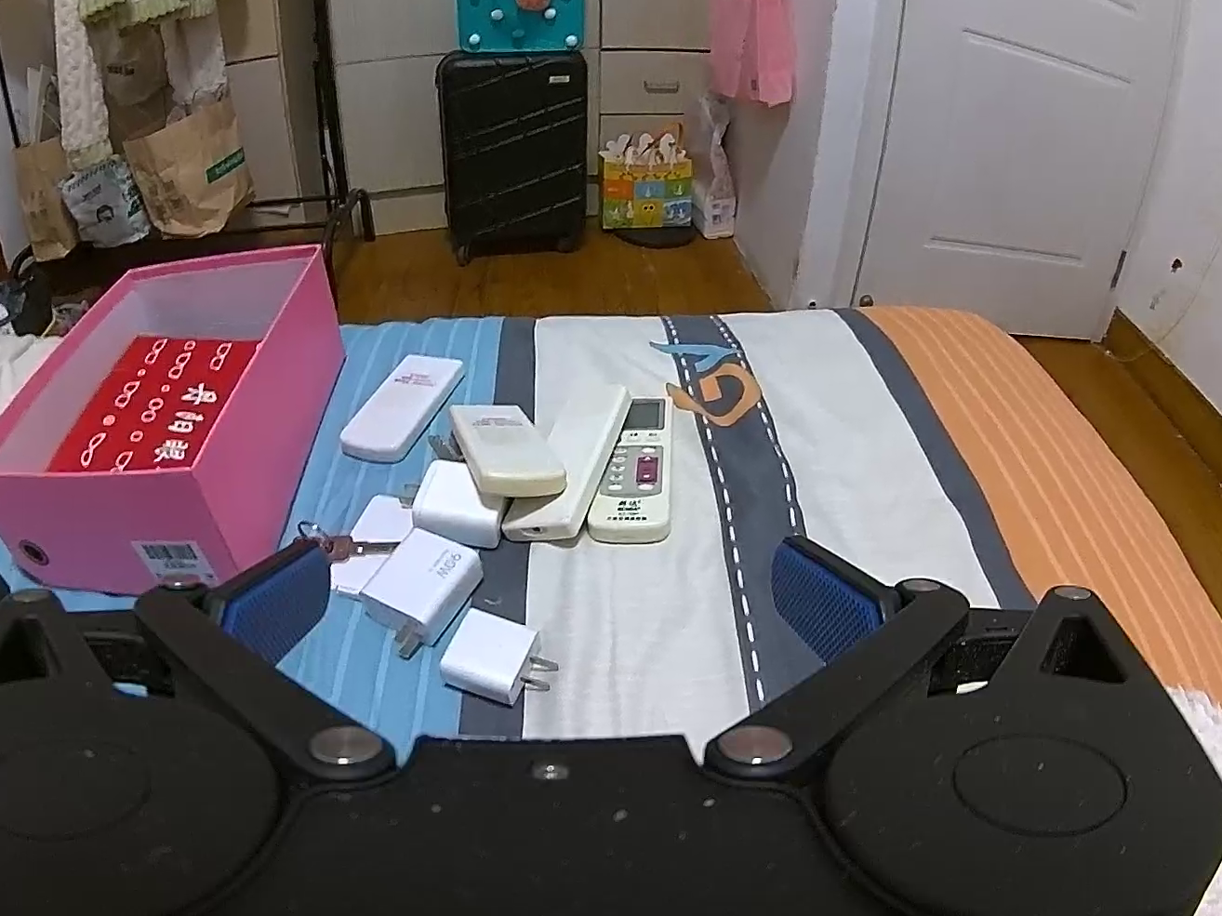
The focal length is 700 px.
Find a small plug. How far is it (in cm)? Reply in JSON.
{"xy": [492, 657], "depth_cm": 33.5}
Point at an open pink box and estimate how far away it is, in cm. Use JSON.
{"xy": [121, 508], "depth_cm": 33.4}
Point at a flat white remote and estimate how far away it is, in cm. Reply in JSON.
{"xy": [402, 407], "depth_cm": 53.2}
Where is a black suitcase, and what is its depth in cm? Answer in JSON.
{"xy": [513, 154], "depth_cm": 162.5}
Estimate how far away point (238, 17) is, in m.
1.550
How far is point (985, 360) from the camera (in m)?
0.592
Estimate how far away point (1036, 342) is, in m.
1.508
